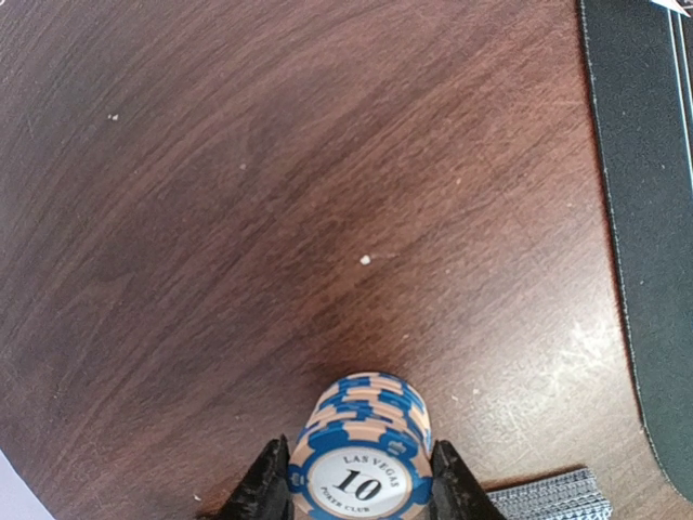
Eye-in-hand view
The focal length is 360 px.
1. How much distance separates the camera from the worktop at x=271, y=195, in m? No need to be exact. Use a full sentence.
The z-distance from the camera to the worktop at x=271, y=195 is 0.11m.
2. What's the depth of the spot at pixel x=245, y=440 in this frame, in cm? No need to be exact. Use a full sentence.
The spot at pixel x=245, y=440 sits 12cm from the camera.
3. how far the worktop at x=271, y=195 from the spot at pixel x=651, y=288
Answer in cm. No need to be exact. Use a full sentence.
The worktop at x=271, y=195 and the spot at pixel x=651, y=288 sit about 14cm from each other.
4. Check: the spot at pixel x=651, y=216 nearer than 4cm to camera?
No.
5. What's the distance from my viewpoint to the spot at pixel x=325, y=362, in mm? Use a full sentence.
The camera sees the spot at pixel x=325, y=362 at a depth of 118mm.
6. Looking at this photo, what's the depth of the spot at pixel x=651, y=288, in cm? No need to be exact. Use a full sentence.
Along the camera's viewing axis, the spot at pixel x=651, y=288 is 10cm out.
